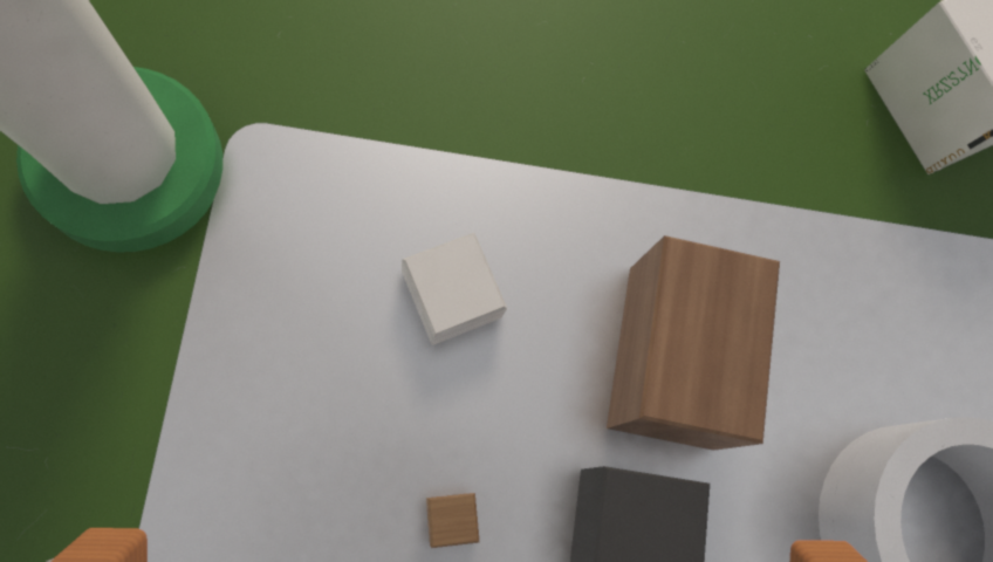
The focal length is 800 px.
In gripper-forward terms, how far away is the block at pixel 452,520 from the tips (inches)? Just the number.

8.7

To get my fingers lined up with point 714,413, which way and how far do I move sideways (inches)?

right by 4.0

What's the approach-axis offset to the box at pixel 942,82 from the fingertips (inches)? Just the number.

12.1

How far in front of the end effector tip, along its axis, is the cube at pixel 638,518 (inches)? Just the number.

8.1

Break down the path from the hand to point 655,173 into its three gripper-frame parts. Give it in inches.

right by 3.8, then up by 2.6, then forward by 12.5

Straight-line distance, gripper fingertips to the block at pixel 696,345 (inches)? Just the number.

9.6

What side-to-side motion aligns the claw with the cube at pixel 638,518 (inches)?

right by 2.7

